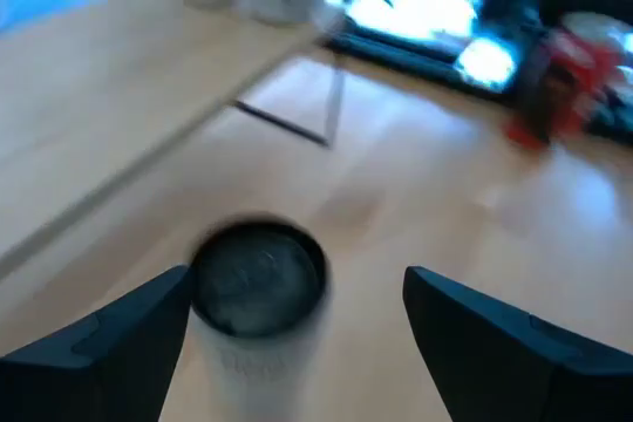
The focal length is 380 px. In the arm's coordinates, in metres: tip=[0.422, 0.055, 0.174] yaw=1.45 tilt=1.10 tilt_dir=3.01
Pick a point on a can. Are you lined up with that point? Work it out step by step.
Can: pixel (577, 58)
Spot straight below the gripper: (288, 326)
Gap right in the picture ≈ 0.277 m
Gap up in the picture ≈ 0.278 m
Picture right, in the arm's axes = (cos(yaw), sin(yaw)) = (cos(1.45), sin(1.45)) = (0.121, 0.993)
Picture up, in the arm's axes = (-sin(yaw), cos(yaw)) = (-0.993, 0.121)
Move = gap right × picture right + gap up × picture up = 0.277 × (0.121, 0.993) + 0.278 × (-0.993, 0.121) = (-0.243, 0.309) m
New position = tip + move = (0.422, 0.055) + (-0.243, 0.309) = (0.179, 0.364) m
Length of the move = √((-0.243)² + 0.309²) = 0.393 m
Lined up (within 0.02 m)? 0.393 ≥ 0.02, so no
